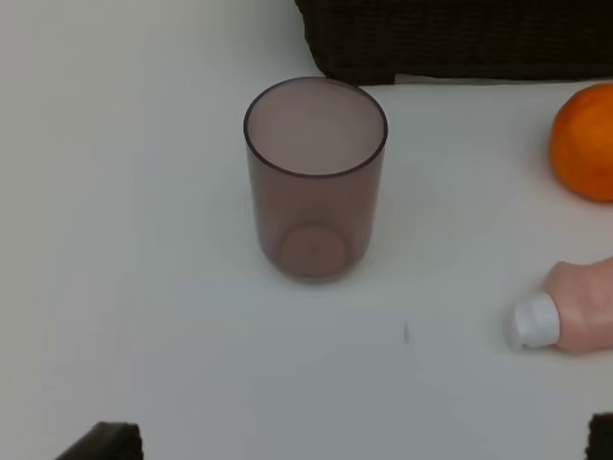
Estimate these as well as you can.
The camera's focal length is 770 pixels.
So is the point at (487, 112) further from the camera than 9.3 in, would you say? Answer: Yes
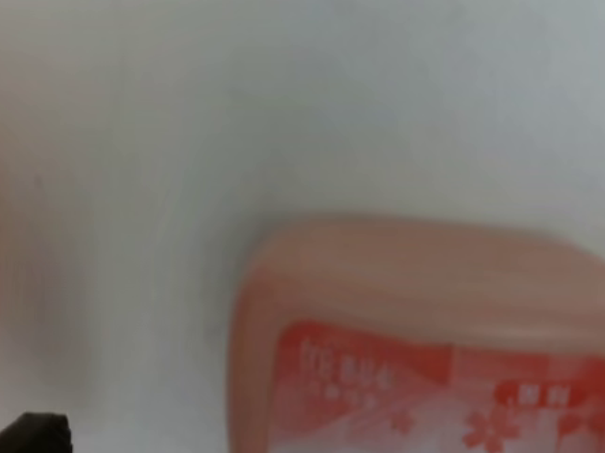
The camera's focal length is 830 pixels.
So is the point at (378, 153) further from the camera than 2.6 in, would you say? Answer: Yes
